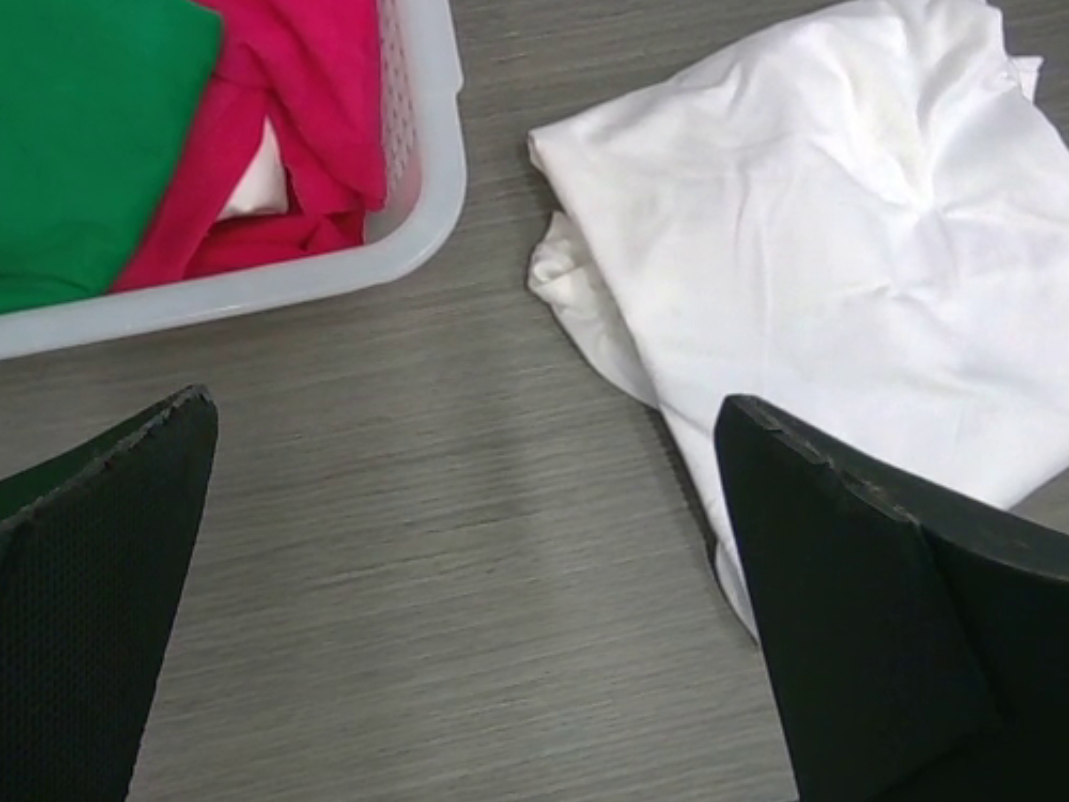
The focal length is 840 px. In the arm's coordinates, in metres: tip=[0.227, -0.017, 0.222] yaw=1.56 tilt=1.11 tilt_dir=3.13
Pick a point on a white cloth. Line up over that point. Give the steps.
White cloth: pixel (839, 223)
Going straight down, the gripper lands at: (475, 459)
Offset right in the picture ~ 0.150 m
Offset up in the picture ~ 0.094 m
Picture right, in the arm's axes = (cos(yaw), sin(yaw)) = (cos(1.56), sin(1.56)) = (0.011, 1.000)
Picture up, in the arm's axes = (-sin(yaw), cos(yaw)) = (-1.000, 0.011)
Move = offset right * picture right + offset up * picture up = 0.150 * (0.011, 1.000) + 0.094 * (-1.000, 0.011) = (-0.092, 0.151) m
Target = tip + move = (0.227, -0.017) + (-0.092, 0.151) = (0.135, 0.134) m
Distance to move = sqrt((-0.092)**2 + 0.151**2) = 0.177 m
Already lined up (within 0.02 m)? 0.177 >= 0.02, so no
